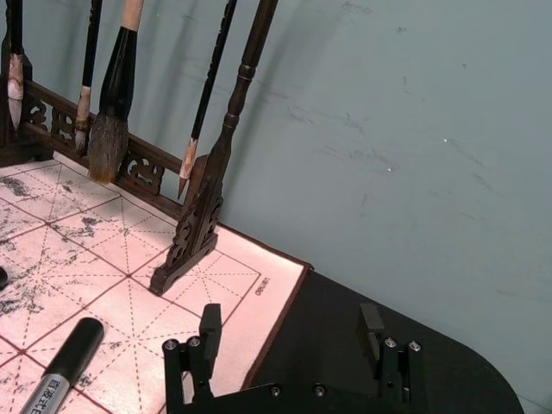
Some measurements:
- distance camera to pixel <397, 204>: 37.9 cm.
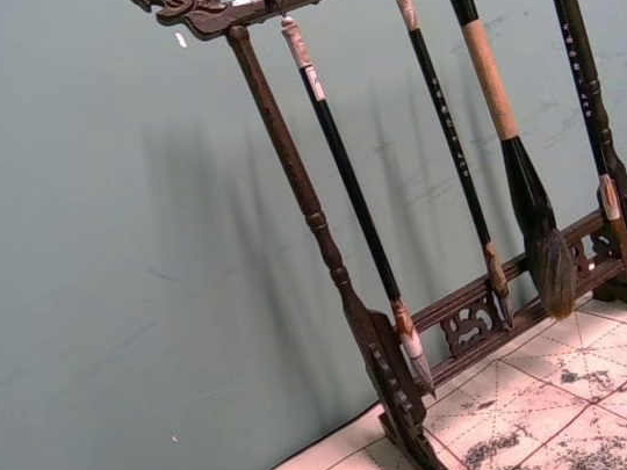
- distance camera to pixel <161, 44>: 46.6 cm.
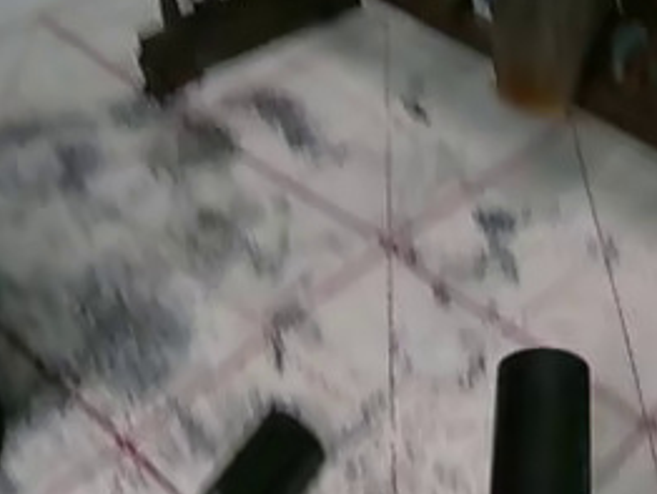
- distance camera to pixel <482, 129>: 35.6 cm.
